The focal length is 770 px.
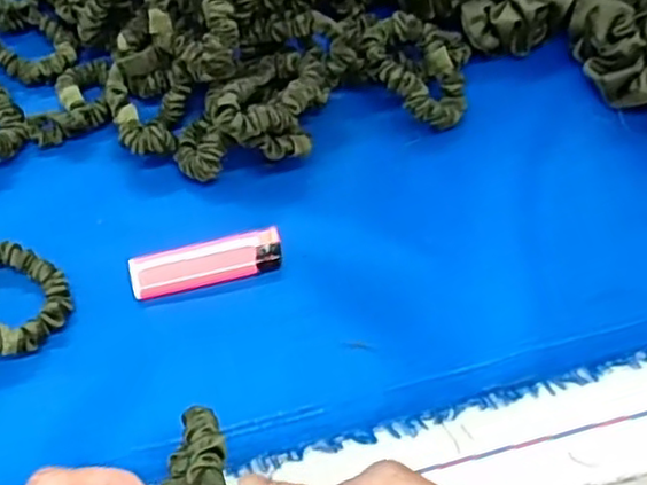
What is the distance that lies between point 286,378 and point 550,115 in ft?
0.772

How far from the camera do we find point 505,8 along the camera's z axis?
0.490 meters

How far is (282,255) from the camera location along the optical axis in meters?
0.417

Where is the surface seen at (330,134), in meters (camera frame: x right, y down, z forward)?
(0.003, -0.064, 0.458)

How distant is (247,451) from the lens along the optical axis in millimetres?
359

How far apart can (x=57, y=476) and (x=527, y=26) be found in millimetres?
380

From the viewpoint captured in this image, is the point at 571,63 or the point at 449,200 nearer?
the point at 449,200

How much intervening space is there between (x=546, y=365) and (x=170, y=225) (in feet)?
0.670

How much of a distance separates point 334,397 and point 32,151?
0.760 feet

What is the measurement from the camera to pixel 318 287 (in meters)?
0.411

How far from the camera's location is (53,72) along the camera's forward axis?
453mm

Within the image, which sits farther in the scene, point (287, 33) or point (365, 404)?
point (287, 33)

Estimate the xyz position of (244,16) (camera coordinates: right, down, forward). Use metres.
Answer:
(-0.045, -0.129, 0.433)

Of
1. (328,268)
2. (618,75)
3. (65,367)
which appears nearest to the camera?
(65,367)

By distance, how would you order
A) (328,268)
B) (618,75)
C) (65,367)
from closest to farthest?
(65,367), (328,268), (618,75)

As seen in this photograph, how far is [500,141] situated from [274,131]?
141 mm

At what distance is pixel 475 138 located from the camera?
1.553ft

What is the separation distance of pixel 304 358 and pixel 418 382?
55mm

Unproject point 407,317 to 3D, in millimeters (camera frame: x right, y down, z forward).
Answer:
(41, 38, 407)

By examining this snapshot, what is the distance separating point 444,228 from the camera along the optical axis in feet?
1.441

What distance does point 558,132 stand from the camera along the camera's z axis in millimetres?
483

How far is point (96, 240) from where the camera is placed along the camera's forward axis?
0.412m

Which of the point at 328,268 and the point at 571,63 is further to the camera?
the point at 571,63
